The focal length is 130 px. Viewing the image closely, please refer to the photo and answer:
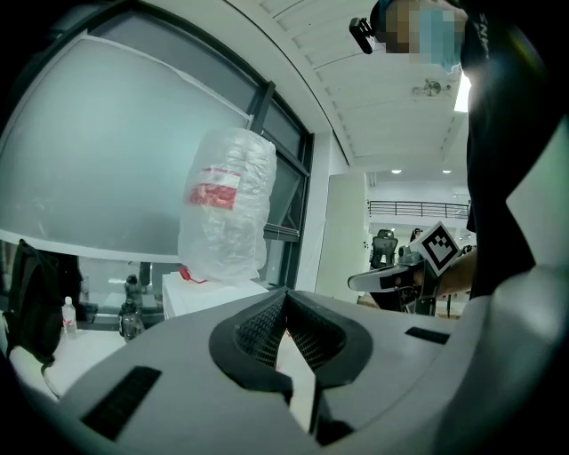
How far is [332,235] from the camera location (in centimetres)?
159.9

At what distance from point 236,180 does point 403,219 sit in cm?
679.5

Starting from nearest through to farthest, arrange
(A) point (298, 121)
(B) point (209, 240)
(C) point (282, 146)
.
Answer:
(B) point (209, 240) < (C) point (282, 146) < (A) point (298, 121)

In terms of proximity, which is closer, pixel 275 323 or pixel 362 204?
pixel 275 323

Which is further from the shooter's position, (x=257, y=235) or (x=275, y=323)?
(x=257, y=235)

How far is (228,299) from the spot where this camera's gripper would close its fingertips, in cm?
32.1

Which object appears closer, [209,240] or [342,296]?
[209,240]

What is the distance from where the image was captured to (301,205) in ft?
5.978

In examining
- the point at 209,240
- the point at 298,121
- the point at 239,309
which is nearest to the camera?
the point at 239,309

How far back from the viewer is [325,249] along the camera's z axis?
1.625 metres

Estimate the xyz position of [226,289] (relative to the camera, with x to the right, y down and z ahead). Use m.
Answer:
(-0.182, 0.204, 0.384)

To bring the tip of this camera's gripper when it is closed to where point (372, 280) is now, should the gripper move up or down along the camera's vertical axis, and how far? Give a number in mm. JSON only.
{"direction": "down", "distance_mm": 37}

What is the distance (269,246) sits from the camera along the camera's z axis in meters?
1.827

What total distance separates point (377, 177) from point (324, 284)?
17.010ft

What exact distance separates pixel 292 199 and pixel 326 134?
1.211 metres

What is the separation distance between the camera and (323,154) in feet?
5.965

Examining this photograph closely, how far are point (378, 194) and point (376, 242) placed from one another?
3.433 m

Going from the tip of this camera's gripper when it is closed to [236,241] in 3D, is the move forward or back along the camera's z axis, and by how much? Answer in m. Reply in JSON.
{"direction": "forward", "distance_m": 0.229}

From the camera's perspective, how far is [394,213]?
4.885m

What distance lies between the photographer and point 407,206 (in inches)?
179.83

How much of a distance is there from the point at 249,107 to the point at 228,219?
1.414 m

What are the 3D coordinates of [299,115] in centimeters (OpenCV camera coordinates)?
(22.3, -159.9, 161.2)

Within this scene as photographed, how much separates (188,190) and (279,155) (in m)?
1.290

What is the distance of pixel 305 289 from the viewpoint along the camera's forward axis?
66.32 inches

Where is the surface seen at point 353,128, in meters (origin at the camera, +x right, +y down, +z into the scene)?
(1.289, -1.800, 2.000)

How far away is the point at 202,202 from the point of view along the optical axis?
32.0 centimetres

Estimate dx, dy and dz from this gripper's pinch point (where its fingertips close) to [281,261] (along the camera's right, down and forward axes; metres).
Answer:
(-0.041, 0.461, 1.743)
